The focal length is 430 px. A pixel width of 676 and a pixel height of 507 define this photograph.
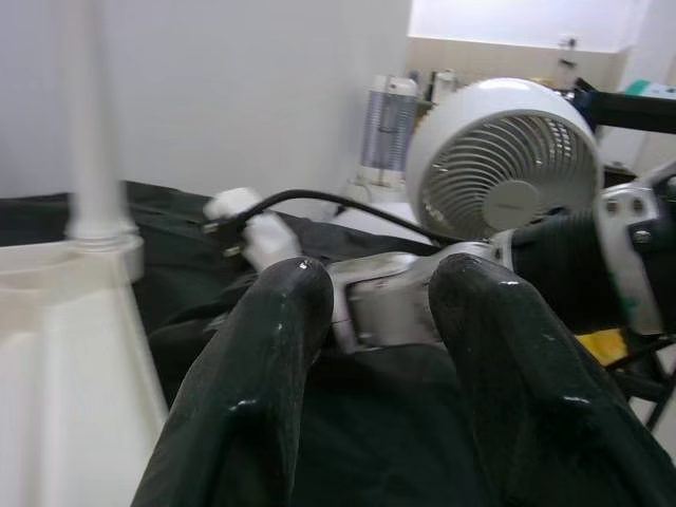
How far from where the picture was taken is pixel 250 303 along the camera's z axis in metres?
0.07

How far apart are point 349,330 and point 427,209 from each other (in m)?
0.34

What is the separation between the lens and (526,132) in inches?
19.60

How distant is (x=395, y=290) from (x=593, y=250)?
0.10 metres

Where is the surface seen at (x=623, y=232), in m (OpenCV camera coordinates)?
(0.119, -0.009, 0.183)

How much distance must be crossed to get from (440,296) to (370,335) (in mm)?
174

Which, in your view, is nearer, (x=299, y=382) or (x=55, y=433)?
(x=299, y=382)

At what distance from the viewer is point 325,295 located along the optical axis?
0.09 meters

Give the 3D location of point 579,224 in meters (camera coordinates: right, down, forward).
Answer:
(0.109, -0.013, 0.199)

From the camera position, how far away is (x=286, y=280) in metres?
0.08

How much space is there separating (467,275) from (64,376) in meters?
0.25

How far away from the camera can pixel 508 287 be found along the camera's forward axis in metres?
0.07

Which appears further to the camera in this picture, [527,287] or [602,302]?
[602,302]

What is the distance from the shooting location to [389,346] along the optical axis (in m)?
0.26

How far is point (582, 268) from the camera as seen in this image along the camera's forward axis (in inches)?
7.66

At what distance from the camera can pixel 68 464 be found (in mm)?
204

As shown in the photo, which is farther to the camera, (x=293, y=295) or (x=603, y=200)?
(x=603, y=200)
